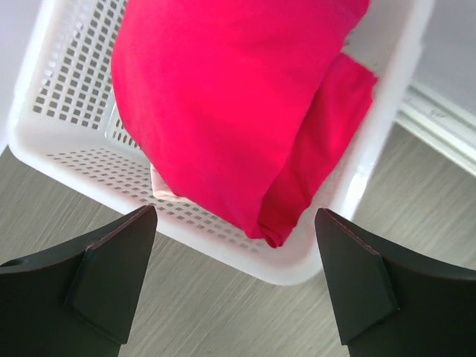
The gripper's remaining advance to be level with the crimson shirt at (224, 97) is 96 millimeters.
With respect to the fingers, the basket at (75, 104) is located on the left.
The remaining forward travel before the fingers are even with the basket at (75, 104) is 204 millimeters.
